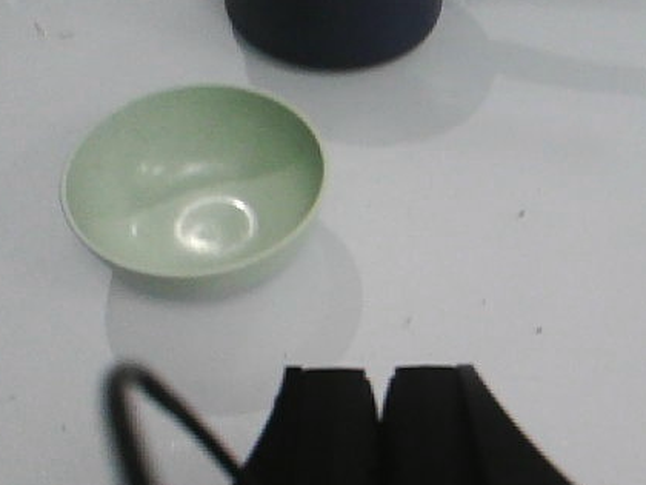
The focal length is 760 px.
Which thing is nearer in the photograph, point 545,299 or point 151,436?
point 151,436

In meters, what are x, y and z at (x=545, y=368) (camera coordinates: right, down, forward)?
(0.115, 0.065, 0.390)

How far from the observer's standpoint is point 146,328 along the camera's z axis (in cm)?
40.7

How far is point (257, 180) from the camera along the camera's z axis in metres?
0.468

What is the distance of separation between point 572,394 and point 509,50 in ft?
0.883

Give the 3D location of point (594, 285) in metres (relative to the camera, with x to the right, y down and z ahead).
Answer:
(0.153, 0.024, 0.420)

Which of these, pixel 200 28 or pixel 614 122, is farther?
pixel 200 28

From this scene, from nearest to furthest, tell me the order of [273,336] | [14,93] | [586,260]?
[273,336]
[586,260]
[14,93]

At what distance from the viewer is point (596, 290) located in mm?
418

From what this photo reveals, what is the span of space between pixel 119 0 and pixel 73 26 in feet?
0.136

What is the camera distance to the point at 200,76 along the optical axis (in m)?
0.524

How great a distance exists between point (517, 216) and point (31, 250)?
281 mm

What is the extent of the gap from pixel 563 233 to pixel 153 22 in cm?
32.7

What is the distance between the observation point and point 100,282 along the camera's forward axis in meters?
0.426

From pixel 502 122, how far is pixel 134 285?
0.258m

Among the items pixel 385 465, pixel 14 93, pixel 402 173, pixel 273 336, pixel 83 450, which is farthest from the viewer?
pixel 14 93

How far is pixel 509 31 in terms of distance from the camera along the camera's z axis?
1.813ft

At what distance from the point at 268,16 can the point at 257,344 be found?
22.4cm

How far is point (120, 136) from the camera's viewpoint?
0.441m

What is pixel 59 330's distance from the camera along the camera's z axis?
0.407 metres

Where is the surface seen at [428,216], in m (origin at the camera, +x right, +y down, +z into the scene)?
(0.063, -0.016, 0.450)

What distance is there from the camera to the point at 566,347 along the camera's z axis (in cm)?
39.8

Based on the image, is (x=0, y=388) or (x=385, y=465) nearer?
(x=385, y=465)
